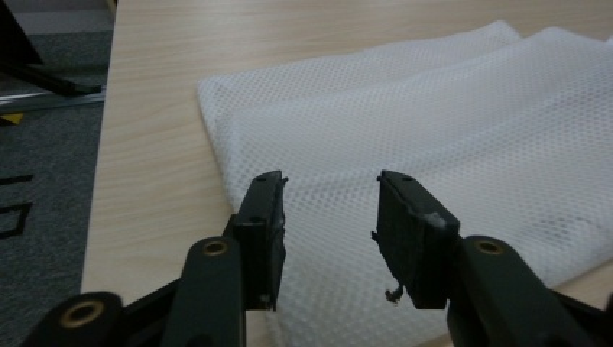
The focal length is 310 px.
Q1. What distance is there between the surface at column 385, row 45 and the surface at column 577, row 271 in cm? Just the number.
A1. 21.4

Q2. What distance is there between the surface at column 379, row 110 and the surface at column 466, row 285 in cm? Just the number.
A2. 17.9

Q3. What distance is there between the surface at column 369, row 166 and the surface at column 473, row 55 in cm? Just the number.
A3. 17.5

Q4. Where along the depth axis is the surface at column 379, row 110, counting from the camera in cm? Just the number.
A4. 22.8

